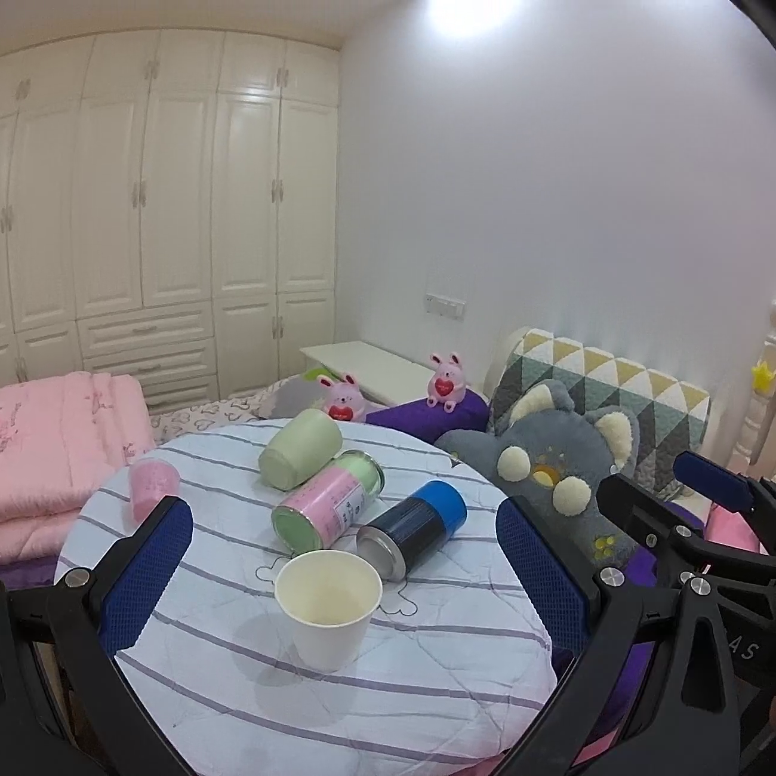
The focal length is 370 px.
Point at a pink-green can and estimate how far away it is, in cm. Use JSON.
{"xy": [318, 513], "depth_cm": 34.5}
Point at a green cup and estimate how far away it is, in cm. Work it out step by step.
Position in the image: (308, 443)
Endpoints: (266, 482), (332, 419)
Span in pixels = √((332 − 266)² + (482 − 419)²) = 91 px
True span ≈ 12.4 cm
Depth = focal length × true span / span in pixels = 370 × 12.4 / 91 = 50.4 cm
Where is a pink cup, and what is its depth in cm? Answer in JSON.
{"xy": [152, 478], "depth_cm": 37.9}
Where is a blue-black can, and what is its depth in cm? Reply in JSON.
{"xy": [421, 523], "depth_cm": 33.1}
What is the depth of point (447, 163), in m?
1.334
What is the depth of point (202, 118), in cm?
151.5
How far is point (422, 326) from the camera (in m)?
1.691
